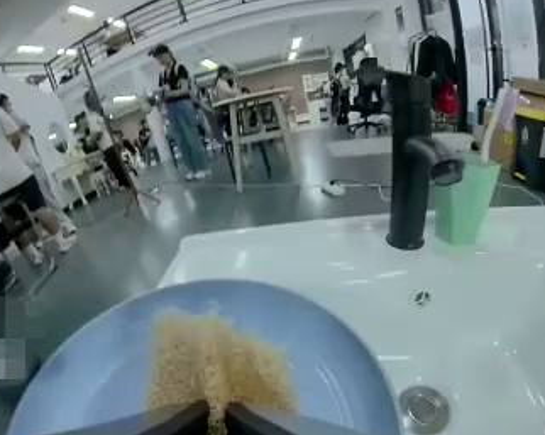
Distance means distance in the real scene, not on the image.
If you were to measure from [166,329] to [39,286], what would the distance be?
2.053m

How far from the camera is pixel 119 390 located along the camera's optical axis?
0.136 m

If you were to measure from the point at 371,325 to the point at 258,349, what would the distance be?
0.143 metres

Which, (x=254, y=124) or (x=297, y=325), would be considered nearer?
(x=297, y=325)

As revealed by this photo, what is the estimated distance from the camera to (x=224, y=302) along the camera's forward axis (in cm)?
18.8

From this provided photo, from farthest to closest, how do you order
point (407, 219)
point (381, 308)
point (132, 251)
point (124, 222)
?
point (124, 222)
point (132, 251)
point (407, 219)
point (381, 308)

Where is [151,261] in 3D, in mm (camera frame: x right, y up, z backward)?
(-716, -244, -1397)

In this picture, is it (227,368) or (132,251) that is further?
(132,251)

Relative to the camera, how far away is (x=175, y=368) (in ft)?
0.303

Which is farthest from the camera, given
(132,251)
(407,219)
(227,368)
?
(132,251)

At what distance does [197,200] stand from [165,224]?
41.5 cm

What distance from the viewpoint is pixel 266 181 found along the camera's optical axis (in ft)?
7.406

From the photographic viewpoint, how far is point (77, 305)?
1.089m

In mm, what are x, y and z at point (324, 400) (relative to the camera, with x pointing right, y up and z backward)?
(35, -105, -129)

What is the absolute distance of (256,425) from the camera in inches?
2.76

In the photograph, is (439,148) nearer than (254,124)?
Yes

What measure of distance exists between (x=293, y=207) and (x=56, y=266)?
1.886 m

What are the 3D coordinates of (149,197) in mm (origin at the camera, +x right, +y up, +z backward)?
(-1318, 264, -2628)

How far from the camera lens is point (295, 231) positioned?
350mm

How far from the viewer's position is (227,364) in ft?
0.324

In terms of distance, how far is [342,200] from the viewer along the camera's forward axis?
1.702m

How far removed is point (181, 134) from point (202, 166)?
1.396 feet

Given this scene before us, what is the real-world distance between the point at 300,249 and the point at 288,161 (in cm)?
245.9
